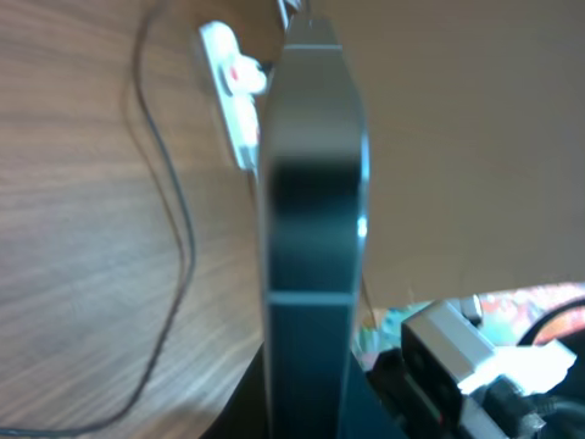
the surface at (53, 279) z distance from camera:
0.307 m
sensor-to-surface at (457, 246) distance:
0.876 m
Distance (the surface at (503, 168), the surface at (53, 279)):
0.820 m
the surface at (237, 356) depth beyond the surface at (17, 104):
0.179 m
